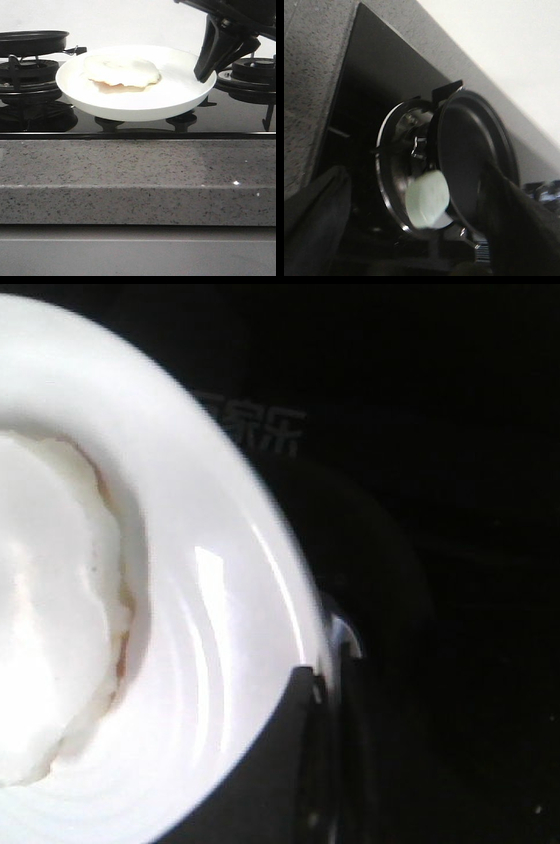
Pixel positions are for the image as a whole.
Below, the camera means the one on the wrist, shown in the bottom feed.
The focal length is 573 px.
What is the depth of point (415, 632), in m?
0.172
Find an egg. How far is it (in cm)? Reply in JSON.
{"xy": [22, 635], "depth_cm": 13.8}
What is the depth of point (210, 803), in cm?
6.7
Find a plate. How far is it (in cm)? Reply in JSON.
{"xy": [210, 635], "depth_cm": 12.9}
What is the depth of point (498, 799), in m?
0.162
